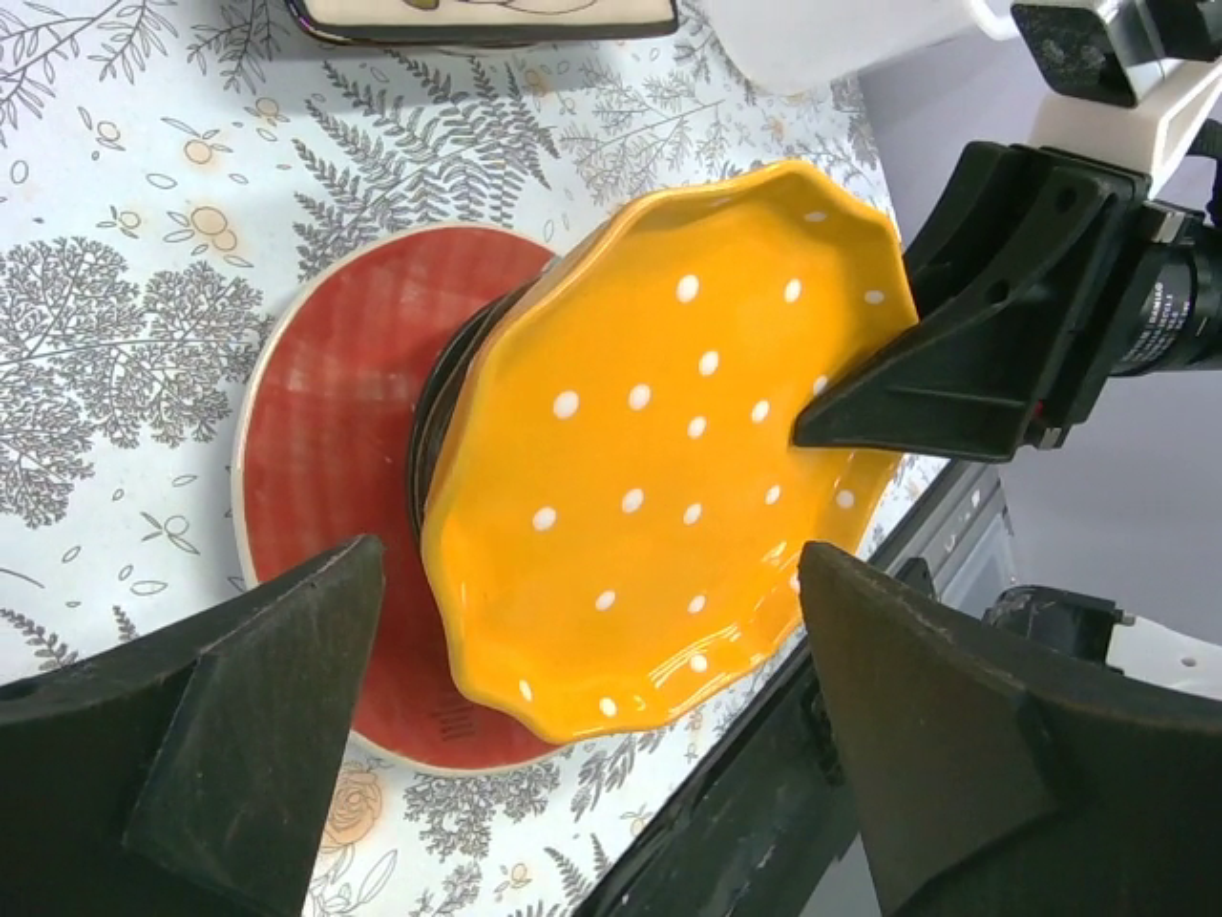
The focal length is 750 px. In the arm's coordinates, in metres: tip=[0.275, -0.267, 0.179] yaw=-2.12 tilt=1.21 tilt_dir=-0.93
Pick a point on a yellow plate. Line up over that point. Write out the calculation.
Yellow plate: at (650, 459)
Going straight down, the gripper lands at: (436, 564)
Offset right in the image ≈ 0.068 m
Offset up in the image ≈ 0.035 m
Image right, in the arm's axes = (cos(yaw), sin(yaw)) = (cos(-2.12), sin(-2.12)) = (-0.522, -0.853)
Image up, in the arm's axes = (-sin(yaw), cos(yaw)) = (0.853, -0.522)
Move = offset right × image right + offset up × image up = 0.068 × (-0.522, -0.853) + 0.035 × (0.853, -0.522) = (-0.006, -0.076) m
New position = tip + move = (0.275, -0.267) + (-0.006, -0.076) = (0.269, -0.343) m
Length of the move = √((-0.006)² + (-0.076)²) = 0.076 m
Lined up before moving (within 0.02 m)? 0.076 ≥ 0.02, so no
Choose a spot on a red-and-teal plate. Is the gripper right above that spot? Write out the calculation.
Red-and-teal plate: at (335, 421)
Going straight down, the gripper lands at: (436, 564)
Offset right in the image ≈ 0.010 m (as if seen from straight overhead; perspective puts the point's pixel left of the landing spot)
Offset up in the image ≈ 0.054 m
Image right, in the arm's axes = (cos(yaw), sin(yaw)) = (cos(-2.12), sin(-2.12)) = (-0.522, -0.853)
Image up, in the arm's axes = (-sin(yaw), cos(yaw)) = (0.853, -0.522)
Move = offset right × image right + offset up × image up = 0.010 × (-0.522, -0.853) + 0.054 × (0.853, -0.522) = (0.041, -0.037) m
New position = tip + move = (0.275, -0.267) + (0.041, -0.037) = (0.316, -0.304) m
Length of the move = √(0.041² + (-0.037)²) = 0.055 m
Lined up (within 0.02 m)? 0.055 ≥ 0.02, so no
